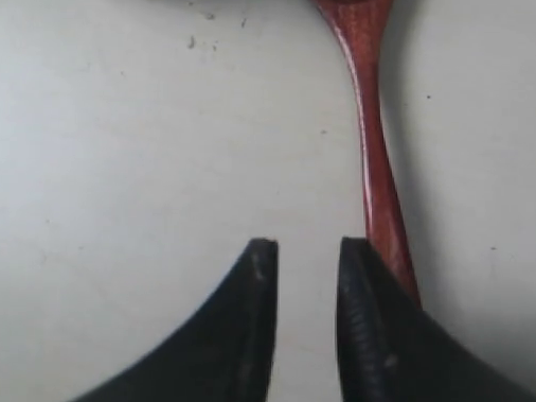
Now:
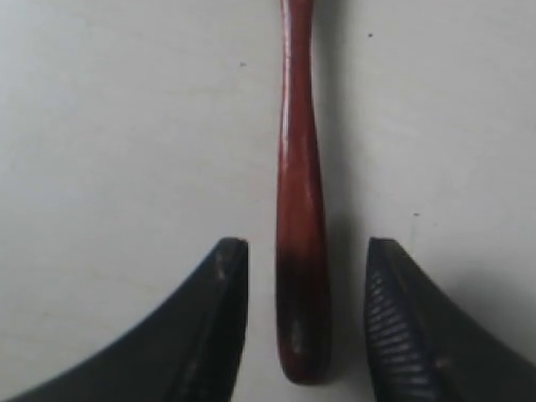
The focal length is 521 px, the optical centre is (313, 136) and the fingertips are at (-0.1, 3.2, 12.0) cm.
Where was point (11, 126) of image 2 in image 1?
[137, 201]
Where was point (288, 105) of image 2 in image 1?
[367, 158]
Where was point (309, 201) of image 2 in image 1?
[395, 237]
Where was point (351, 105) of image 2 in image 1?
[420, 157]
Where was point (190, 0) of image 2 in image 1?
[277, 87]
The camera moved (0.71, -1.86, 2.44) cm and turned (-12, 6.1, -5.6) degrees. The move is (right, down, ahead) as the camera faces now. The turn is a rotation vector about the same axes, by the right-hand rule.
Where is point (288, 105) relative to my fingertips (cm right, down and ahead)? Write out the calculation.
In image 1: (367, 158)
Lens distortion: small
With the camera's turn undone = (367, 158) rotated by (12, -6.1, 5.6) degrees = (315, 51)
Shift in y = 51 − 105 = -54 px
Pixels from centre = 51 − 136 = -85 px
Depth = (focal length × move down − pixels from centre × move ahead) / shift = (521 × (-1.86) − (-85) × 2.44) / (-54) = (-969.06 − (-207.4)) / (-54) = -761.66 / (-54) = 14.1 cm
Right of the camera = (x − centre x) × depth / focal length = (288 − 313) × 14.1 / 521 = -0.7 cm
Down from the camera = (y − centre y) × depth / focal length = (105 − 136) × 14.1 / 521 = -0.8 cm
Offset = (right, down, depth) − fingertips = (-0.7, -0.8, 14.1) − (-0.1, 3.2, 12.0) = (-0.6, -4.0, 2.1) cm
Between the fingers? no
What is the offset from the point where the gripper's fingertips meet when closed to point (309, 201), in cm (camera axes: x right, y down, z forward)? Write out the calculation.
In image 1: (395, 237)
Lens distortion: small
With the camera's turn undone = (395, 237) rotated by (12, -6.1, 5.6) degrees = (333, 131)
Shift in y = 131 − 201 = -70 px
Pixels from centre = 131 − 136 = -5 px
Depth = (focal length × move down − pixels from centre × move ahead) / shift = (521 × (-1.86) − (-5) × 2.44) / (-70) = (-969.06 − (-12.2)) / (-70) = -956.86 / (-70) = 13.7 cm
Right of the camera = (x − centre x) × depth / focal length = (309 − 313) × 13.7 / 521 = -0.1 cm
Down from the camera = (y − centre y) × depth / focal length = (201 − 136) × 13.7 / 521 = 1.7 cm
Offset = (right, down, depth) − fingertips = (-0.1, 1.7, 13.7) − (-0.1, 3.2, 12.0) = (0.0, -1.5, 1.7) cm
Between the fingers? no
